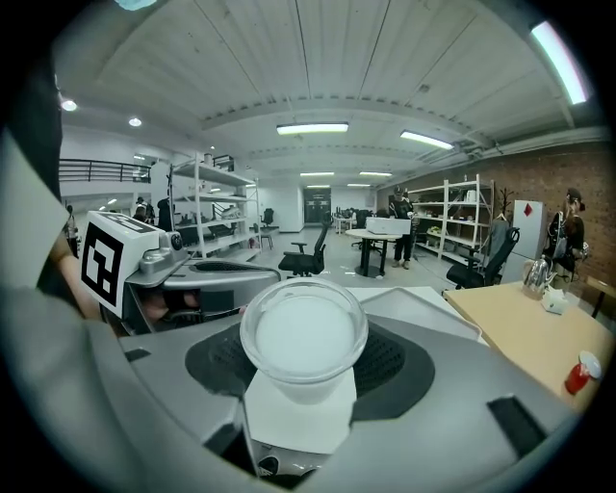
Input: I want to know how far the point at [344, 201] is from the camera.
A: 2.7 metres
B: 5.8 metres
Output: B: 5.8 metres
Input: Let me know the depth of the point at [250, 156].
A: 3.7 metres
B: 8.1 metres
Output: A: 3.7 metres
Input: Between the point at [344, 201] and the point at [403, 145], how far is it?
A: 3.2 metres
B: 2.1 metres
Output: A: 3.2 metres
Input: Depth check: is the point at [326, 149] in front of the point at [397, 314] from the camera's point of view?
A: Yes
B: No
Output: B: No
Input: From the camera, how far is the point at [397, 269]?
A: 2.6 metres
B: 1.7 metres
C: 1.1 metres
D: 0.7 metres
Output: A: 2.6 metres
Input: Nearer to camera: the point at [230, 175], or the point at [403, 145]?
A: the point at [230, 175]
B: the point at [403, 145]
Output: A: the point at [230, 175]
